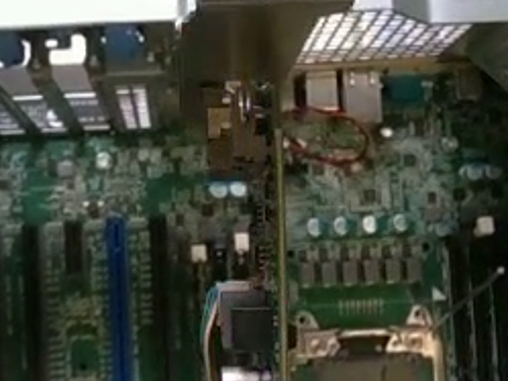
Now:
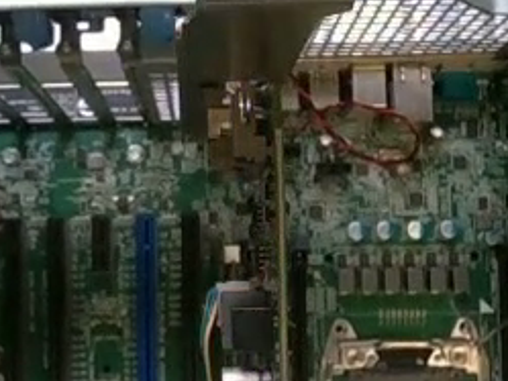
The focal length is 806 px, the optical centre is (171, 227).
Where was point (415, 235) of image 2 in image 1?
[370, 229]
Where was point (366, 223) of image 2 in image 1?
[324, 219]
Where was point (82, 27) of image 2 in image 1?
[51, 45]
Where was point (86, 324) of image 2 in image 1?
[62, 326]
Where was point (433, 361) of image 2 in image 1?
[391, 347]
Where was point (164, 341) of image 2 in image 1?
[137, 338]
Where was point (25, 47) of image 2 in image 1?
out of view
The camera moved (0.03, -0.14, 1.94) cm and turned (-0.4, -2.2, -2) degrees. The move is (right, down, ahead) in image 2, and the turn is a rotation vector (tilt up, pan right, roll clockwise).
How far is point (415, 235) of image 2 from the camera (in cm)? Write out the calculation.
Same point in image 1: (370, 229)
Lens distortion: small
Corrected for the turn = (370, 229) rotated by (0.4, 2.2, 2) degrees = (403, 231)
Disparity in x = 403 - 415 = -12 px
Pixels from centre = 403 - 171 = 232 px
Depth = (focal length * move right - pixels from centre * move ahead) / disparity = (806 * 0.03 - 232 * 1.94) / (-12) = (24.18 - 450.08) / (-12) = -425.9 / (-12) = 35.5 cm
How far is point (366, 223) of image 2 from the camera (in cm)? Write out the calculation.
Same point in image 1: (324, 219)
Lens distortion: small
Corrected for the turn = (324, 219) rotated by (0.4, 2.2, 2) degrees = (357, 219)
Disparity in x = 357 - 366 = -9 px, too small to triangulate
Estimated depth ≈ 37.0 cm
